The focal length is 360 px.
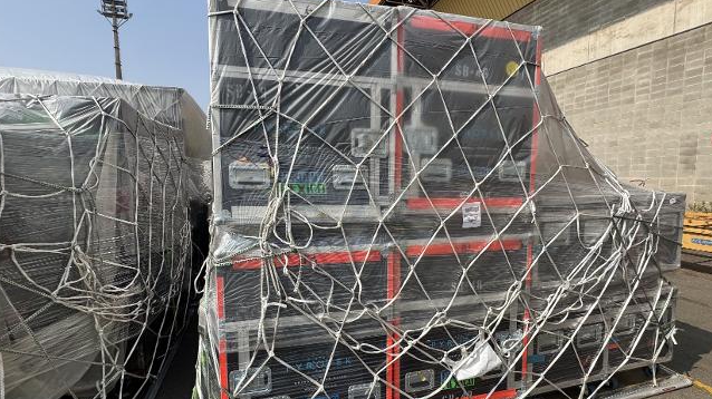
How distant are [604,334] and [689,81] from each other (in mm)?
7682

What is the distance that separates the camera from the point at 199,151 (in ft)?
17.2

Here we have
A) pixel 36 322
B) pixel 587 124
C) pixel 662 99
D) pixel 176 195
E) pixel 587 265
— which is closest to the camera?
pixel 36 322

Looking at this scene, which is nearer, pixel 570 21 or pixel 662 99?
pixel 662 99

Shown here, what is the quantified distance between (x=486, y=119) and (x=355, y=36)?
97cm

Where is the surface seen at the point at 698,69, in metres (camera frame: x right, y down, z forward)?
(6.76, -2.56, 7.40)

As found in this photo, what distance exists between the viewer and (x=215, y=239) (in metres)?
1.98

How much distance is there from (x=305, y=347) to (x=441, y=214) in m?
1.13

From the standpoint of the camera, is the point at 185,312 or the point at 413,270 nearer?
the point at 413,270

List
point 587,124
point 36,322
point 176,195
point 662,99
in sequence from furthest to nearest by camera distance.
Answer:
point 587,124
point 662,99
point 176,195
point 36,322

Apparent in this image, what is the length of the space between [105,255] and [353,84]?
1.89 metres

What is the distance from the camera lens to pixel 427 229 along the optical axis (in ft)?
7.33

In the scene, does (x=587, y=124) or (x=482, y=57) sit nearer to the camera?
(x=482, y=57)

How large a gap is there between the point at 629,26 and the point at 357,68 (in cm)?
953

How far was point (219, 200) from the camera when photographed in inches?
75.2

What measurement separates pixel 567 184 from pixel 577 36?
31.4 feet

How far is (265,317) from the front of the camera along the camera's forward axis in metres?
1.98

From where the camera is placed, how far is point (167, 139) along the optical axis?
346cm

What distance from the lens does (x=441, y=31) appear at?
2.29 metres

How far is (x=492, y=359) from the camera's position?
2.33 metres

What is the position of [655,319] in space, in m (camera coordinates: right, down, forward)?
(2.42, 0.97, 2.94)

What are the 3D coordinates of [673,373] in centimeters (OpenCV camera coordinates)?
(268, 148, 306)

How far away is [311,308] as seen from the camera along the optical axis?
2.05 m
